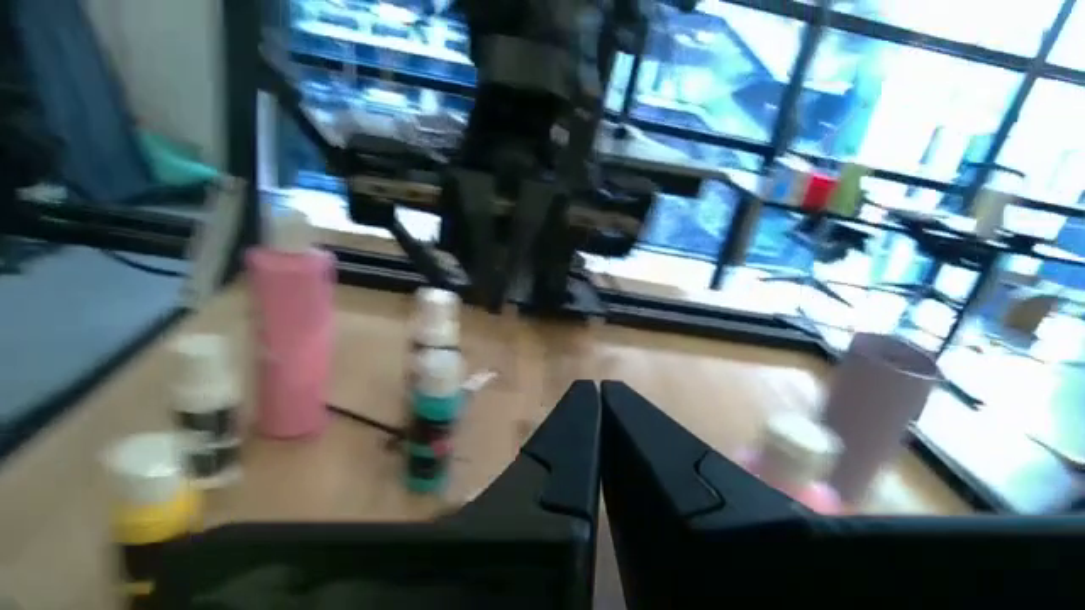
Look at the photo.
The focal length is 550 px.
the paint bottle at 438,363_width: 2.7 cm
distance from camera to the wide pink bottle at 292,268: 35.1 cm
